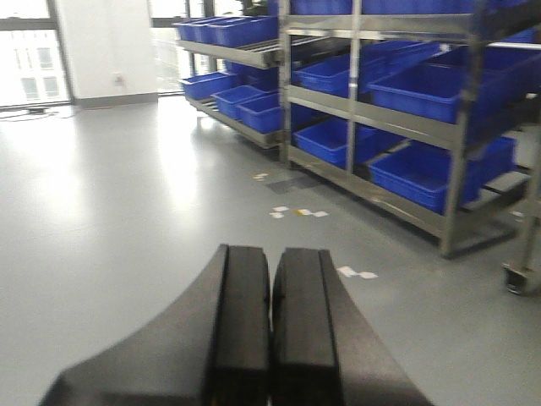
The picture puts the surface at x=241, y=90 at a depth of 3.5 m.
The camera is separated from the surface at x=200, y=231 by 2.0 m.
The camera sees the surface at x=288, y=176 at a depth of 2.7 m.
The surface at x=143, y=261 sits 1.8 m from the camera.
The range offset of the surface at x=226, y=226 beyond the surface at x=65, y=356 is 0.8 m.
